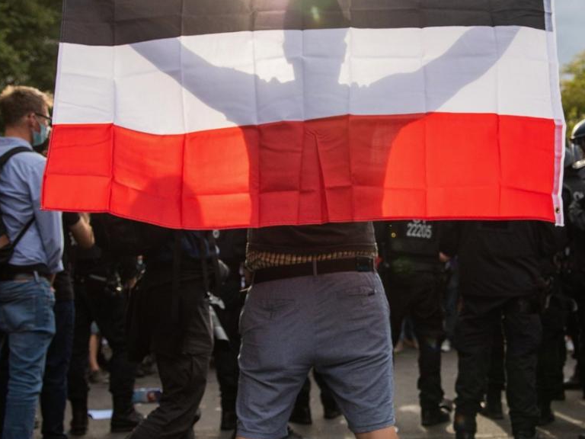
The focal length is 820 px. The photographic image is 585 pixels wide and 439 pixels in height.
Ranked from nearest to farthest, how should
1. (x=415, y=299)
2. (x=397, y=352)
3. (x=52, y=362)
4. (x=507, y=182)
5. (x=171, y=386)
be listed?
(x=507, y=182) < (x=171, y=386) < (x=52, y=362) < (x=415, y=299) < (x=397, y=352)

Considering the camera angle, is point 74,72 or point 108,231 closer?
point 74,72

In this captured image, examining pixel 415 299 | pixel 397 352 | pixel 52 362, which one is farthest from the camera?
pixel 397 352

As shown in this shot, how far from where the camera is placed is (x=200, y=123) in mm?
3026

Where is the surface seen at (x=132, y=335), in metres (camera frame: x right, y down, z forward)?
(-0.80, 0.58, 4.12)

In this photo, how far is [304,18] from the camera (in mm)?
2974

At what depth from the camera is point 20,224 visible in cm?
441

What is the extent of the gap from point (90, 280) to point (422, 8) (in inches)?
148

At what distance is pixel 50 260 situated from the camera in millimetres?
4485

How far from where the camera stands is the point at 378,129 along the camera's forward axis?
296 cm

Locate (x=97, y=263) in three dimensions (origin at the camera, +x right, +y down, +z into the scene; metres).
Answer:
(-1.39, 0.31, 5.91)

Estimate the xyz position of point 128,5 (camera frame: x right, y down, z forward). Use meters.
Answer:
(-0.60, -0.78, 3.06)

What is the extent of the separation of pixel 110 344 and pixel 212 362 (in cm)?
395

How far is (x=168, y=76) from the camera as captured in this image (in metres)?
3.05

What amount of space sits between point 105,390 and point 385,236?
143 inches

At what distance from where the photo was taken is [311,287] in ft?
10.0

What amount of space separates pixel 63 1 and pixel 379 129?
1.25 meters

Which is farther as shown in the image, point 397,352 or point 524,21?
point 397,352

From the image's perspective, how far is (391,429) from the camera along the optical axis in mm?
3027

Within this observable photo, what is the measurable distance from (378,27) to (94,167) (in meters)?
1.15

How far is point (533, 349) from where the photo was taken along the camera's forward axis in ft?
17.9

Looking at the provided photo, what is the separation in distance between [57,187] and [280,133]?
2.69 feet

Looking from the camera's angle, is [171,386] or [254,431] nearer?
[254,431]
